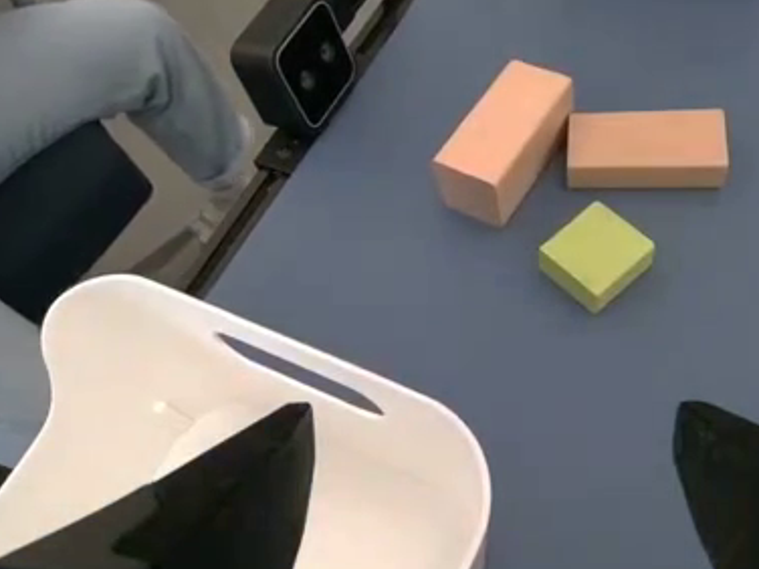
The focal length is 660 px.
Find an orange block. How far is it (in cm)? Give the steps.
Position in the image: (582, 136)
Opposite edges: (566, 149), (727, 149)
Size in the image = 727 - 566 = 161 px
Actual size ~ 6.0 cm
Depth = focal length * actual size / size in the image = 660 * 6.0 / 161 = 24.6 cm
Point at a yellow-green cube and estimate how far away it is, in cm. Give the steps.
Position in the image: (596, 255)
Opposite edges: (561, 287), (631, 226)
Size in the image = sqrt((631 - 561)**2 + (287 - 226)**2) = 93 px
Actual size ~ 3.3 cm
Depth = focal length * actual size / size in the image = 660 * 3.3 / 93 = 23.4 cm
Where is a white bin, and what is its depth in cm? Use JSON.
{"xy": [366, 491], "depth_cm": 22.2}
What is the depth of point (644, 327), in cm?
23.3
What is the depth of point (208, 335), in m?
0.187
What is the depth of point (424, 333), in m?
0.249
